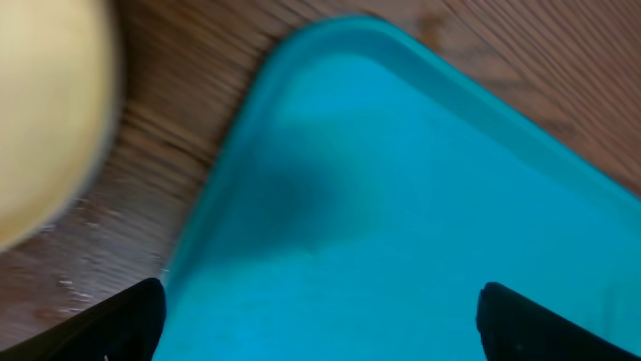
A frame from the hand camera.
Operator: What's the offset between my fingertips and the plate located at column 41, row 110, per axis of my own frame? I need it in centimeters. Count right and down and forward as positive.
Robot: (-11.9, -3.9, +6.6)
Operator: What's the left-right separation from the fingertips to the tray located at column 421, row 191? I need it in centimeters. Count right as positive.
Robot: +6.0
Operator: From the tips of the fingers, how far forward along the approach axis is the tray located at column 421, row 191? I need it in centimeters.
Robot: 10.2
